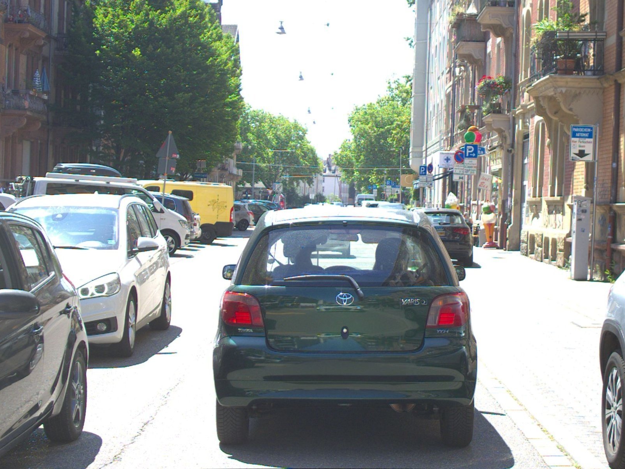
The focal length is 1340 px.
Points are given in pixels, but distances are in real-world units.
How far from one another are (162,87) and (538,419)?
56.2m

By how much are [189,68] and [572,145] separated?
30.5m

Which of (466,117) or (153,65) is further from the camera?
(466,117)

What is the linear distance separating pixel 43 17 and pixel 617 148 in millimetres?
35257

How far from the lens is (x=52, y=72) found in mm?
57802

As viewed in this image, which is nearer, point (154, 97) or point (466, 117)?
point (154, 97)

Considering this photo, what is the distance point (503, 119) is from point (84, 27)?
25.8m

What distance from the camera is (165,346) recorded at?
14136mm

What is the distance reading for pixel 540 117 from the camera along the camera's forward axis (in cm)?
4066

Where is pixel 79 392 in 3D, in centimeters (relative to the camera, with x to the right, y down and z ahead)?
(-148, 100, 851)

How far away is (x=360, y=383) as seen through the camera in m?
7.70

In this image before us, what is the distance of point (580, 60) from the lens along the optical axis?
28559 mm

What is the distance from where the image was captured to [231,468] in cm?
773

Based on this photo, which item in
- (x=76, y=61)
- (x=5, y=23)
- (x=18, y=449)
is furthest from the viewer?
(x=76, y=61)

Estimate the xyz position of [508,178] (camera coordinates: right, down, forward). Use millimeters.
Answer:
(6789, -1925, 46474)

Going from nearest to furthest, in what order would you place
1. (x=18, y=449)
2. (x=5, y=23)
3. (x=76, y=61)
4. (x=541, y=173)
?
(x=18, y=449), (x=541, y=173), (x=5, y=23), (x=76, y=61)

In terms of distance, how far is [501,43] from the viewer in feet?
172

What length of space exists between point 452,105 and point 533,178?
37.2 meters

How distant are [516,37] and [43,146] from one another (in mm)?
26328

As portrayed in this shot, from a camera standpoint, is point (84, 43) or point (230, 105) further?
point (84, 43)

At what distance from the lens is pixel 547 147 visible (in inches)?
1538

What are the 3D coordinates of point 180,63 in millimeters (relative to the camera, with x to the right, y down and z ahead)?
(-6048, -7746, 61183)

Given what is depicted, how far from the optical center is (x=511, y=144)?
46.0 meters
